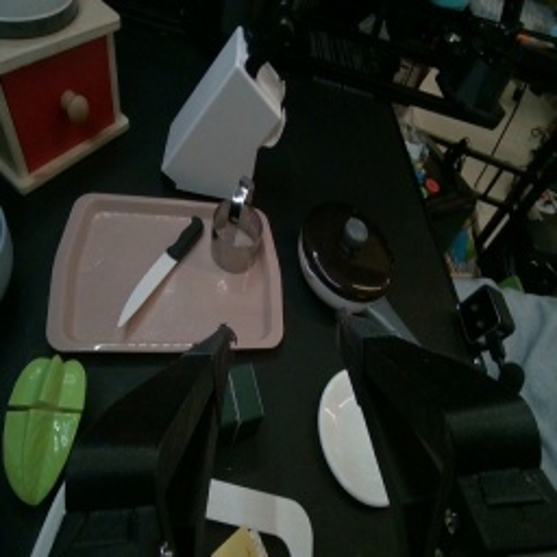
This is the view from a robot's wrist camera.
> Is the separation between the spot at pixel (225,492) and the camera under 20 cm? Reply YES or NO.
NO
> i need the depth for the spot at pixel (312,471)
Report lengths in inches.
12.3 in
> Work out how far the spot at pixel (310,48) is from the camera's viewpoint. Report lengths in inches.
27.6 in
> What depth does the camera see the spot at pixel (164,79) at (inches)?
21.1 in
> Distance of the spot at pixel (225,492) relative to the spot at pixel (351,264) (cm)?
21.8 cm
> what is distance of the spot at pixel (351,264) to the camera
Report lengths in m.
0.383 m
